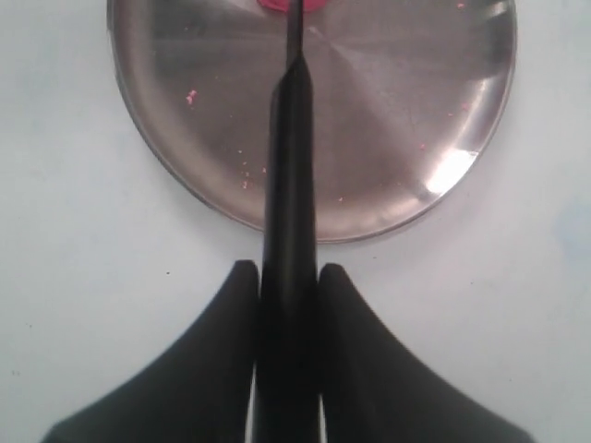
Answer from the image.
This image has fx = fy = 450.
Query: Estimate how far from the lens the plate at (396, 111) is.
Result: 322mm
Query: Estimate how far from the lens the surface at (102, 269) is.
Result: 285mm
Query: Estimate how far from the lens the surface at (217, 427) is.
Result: 58mm
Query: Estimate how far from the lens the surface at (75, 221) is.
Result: 281mm
